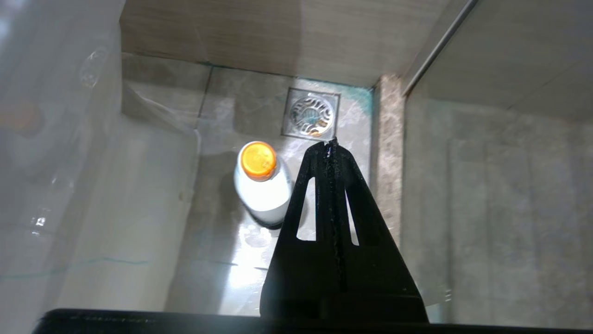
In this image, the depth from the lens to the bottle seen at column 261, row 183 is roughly 11 in.
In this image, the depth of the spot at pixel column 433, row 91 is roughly 18 in.
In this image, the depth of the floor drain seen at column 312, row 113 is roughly 23 in.
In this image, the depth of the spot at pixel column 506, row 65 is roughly 15 in.
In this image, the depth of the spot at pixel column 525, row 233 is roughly 17 in.
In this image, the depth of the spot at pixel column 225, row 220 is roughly 20 in.
